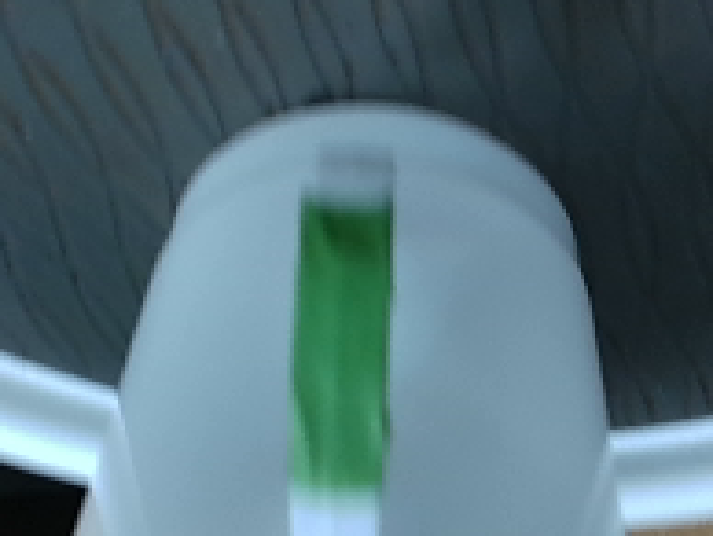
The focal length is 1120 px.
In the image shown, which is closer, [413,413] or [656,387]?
[413,413]

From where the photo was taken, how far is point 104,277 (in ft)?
0.608

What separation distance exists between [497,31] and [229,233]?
1.70 inches

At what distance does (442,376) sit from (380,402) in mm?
34

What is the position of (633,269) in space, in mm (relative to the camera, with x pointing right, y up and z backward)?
(43, 0, -175)

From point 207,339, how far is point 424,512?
36mm

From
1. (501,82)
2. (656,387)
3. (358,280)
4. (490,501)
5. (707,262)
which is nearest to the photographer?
(358,280)

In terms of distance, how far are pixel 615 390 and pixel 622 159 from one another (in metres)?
0.053

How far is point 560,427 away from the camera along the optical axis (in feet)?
0.418

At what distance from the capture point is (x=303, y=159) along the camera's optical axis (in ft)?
0.491

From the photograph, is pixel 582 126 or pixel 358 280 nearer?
pixel 358 280

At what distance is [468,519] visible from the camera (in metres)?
0.111

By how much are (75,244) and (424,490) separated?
8.9cm

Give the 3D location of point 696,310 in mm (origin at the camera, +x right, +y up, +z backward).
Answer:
(55, -7, -180)

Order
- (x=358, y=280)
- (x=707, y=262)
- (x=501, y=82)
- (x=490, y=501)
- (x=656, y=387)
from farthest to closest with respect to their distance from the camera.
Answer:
(x=656, y=387) → (x=707, y=262) → (x=501, y=82) → (x=490, y=501) → (x=358, y=280)

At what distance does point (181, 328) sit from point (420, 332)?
3.0 cm

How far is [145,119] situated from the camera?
161 millimetres

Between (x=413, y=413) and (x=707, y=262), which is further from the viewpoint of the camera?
(x=707, y=262)

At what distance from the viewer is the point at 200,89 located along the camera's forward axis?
0.156 metres

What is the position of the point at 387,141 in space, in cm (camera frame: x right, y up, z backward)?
(0.4, 1.7, -15.1)

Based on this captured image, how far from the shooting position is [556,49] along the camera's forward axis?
0.483ft

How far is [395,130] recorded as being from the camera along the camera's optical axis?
153 millimetres

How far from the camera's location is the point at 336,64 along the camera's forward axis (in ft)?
0.497
